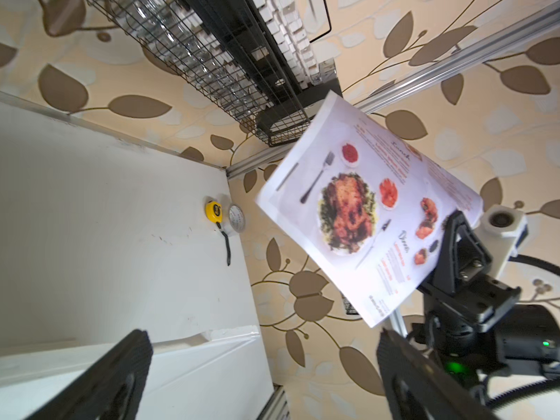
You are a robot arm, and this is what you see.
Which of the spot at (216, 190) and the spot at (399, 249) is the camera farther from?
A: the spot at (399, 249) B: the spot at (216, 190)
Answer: B
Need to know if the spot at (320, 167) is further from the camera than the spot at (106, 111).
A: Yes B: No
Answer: B
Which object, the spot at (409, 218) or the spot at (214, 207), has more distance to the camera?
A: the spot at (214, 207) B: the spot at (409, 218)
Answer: A
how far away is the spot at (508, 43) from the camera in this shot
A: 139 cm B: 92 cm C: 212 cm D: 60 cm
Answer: D
